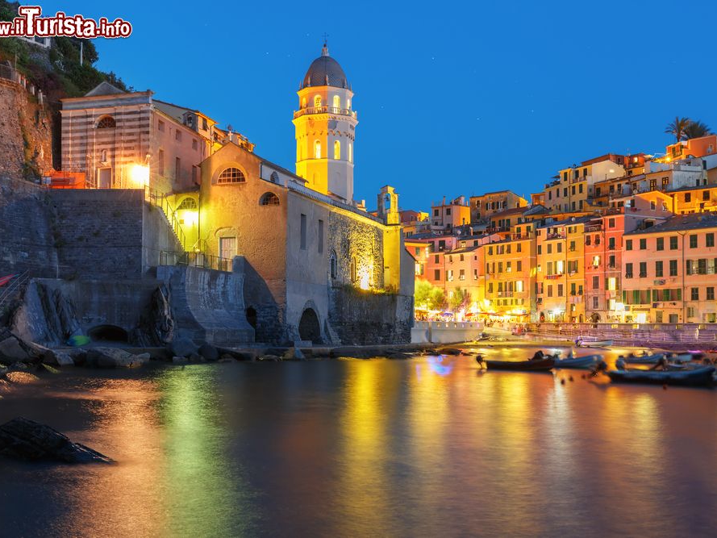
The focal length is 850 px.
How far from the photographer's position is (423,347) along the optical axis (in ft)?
178

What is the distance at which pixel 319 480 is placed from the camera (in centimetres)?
1216

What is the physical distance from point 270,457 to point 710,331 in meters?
42.2

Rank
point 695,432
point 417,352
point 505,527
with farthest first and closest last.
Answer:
point 417,352, point 695,432, point 505,527

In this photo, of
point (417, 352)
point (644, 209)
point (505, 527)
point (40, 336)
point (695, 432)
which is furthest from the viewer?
point (644, 209)

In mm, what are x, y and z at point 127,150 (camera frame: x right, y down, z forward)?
(-12230, -6287, 44974)

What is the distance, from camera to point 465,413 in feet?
67.4

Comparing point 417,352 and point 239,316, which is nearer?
point 239,316

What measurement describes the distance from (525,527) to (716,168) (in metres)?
74.8

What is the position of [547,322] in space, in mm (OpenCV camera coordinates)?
(14991, 4228, 66937)

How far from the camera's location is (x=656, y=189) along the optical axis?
7572 centimetres

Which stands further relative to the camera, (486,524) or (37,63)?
(37,63)

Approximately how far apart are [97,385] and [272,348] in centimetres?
1607

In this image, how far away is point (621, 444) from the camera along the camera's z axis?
1574 centimetres

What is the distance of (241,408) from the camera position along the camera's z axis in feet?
66.9

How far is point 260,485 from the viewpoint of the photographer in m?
11.8

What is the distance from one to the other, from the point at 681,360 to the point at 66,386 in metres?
26.3

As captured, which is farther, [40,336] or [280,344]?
[280,344]

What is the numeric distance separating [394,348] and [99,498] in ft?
134

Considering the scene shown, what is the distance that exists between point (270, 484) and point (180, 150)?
38.9m

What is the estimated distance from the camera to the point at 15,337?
28762 mm

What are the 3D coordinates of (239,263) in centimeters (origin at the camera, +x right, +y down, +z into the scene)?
(-608, -29, 4314)

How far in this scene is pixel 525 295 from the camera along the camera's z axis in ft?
252
